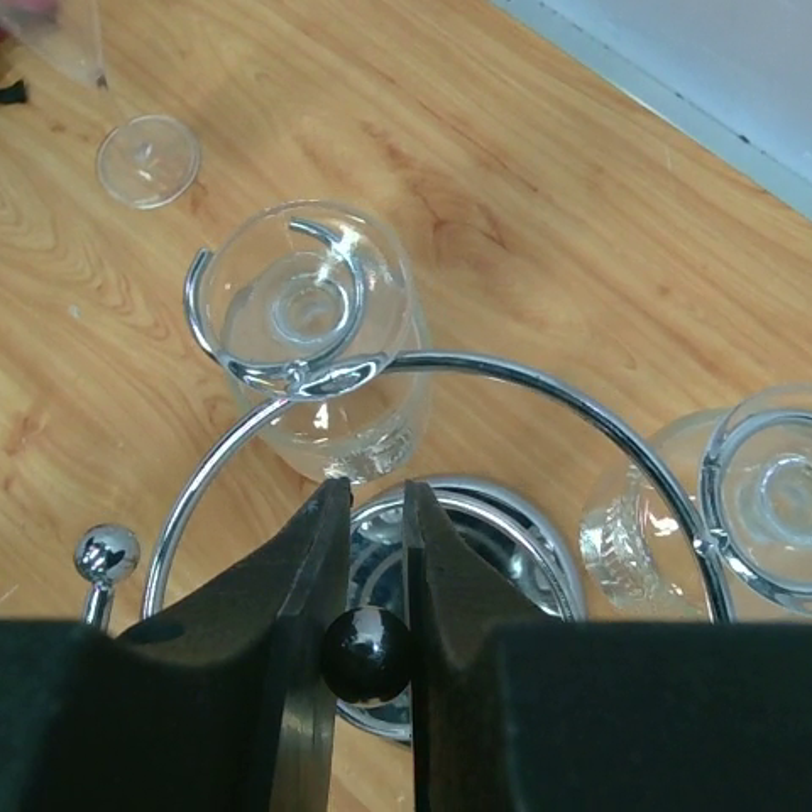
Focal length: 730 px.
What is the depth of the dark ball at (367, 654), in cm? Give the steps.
Real span ≈ 1.3 cm
Opposite edges: (367, 606), (367, 706)
Apparent span = 706 - 606 = 100 px
Depth = focal length · real span / apparent span = 730 · 1.3 / 100 = 9.5 cm
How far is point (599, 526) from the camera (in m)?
0.401
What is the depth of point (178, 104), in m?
0.489
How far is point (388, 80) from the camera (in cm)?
48.8
